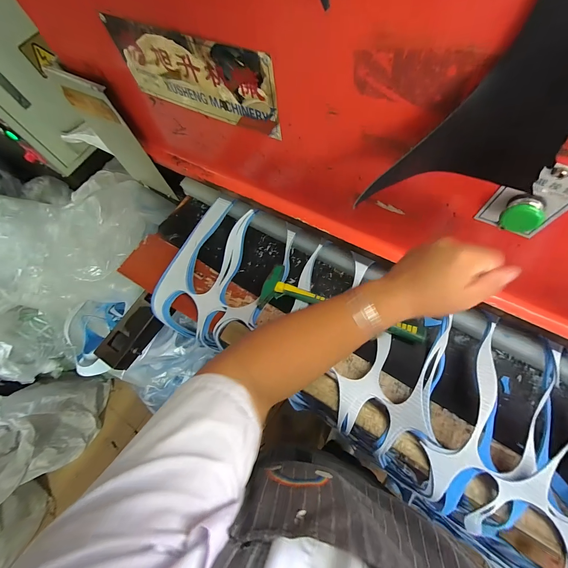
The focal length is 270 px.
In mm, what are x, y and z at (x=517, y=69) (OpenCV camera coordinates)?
(164, -151, 190)

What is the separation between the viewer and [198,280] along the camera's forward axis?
559 millimetres

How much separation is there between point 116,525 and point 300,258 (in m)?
0.483

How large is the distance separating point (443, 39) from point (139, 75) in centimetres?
43.6

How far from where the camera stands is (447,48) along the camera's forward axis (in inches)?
8.16

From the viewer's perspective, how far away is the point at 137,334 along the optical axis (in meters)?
0.566

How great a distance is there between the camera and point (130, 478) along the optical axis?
0.180 metres

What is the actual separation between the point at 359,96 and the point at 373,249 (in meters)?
0.246

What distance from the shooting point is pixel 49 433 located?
114.5 cm

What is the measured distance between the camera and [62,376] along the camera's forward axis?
43.16 inches

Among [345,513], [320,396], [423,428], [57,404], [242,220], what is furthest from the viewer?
[57,404]

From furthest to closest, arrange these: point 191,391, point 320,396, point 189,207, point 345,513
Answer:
1. point 189,207
2. point 320,396
3. point 191,391
4. point 345,513

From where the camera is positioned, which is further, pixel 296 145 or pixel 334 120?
pixel 296 145

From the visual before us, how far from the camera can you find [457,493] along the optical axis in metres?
0.356

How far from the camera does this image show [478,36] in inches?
7.62

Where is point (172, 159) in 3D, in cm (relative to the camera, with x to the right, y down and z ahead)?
(-24.1, -27.0, 58.6)

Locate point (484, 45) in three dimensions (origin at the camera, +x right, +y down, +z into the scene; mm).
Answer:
(145, -173, 196)

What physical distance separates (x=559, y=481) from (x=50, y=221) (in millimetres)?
1235

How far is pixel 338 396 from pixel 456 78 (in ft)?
1.286

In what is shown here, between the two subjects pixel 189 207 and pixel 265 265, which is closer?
pixel 265 265

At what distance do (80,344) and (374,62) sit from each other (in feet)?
2.772

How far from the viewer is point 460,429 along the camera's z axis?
16.33 inches

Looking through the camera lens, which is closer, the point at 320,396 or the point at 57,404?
the point at 320,396
